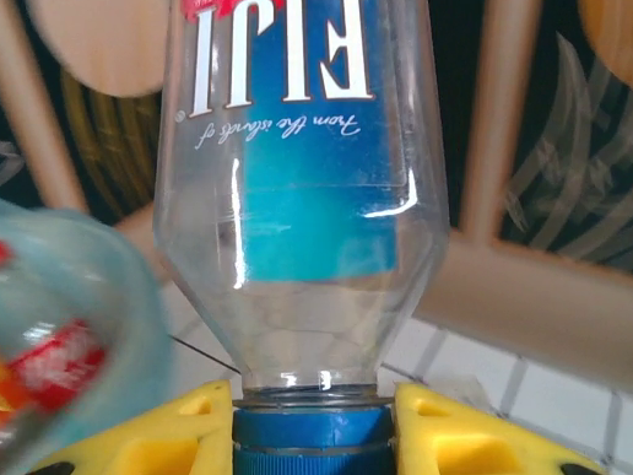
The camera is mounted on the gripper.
Q1. Pixel (599,276): less than 1 m from camera?
A1. Yes

Q2. Camera-to-pixel (449,454) range? Use a full sentence.
A2. Pixel (449,454) sits 0.07 m from the camera.

Q3. what's the real distance pixel (501,182) to pixel (599,276)
Use a full sentence.
A3. Pixel (599,276) lies at a distance from pixel (501,182) of about 0.15 m.

Q4. Figure out whether pixel (618,102) or pixel (417,102) is nearer the camera. Use a full sentence.
A4. For pixel (417,102) versus pixel (618,102), closer to the camera is pixel (417,102).

Q5. Using depth, how far is pixel (616,305) from pixel (417,102)? Use a full sentence.
A5. A string stretched from pixel (616,305) to pixel (417,102) would measure 0.59 m.

Q6. what depth is pixel (501,182) at
Use a full sentence.
A6. The camera sees pixel (501,182) at a depth of 0.58 m.

Q7. depth from camera for pixel (612,334)
Use a full sentence.
A7. The camera depth at pixel (612,334) is 0.59 m.

Q8. Pixel (616,305) is how far from the camera? Use a full sentence.
A8. The distance from the camera to pixel (616,305) is 0.57 m.

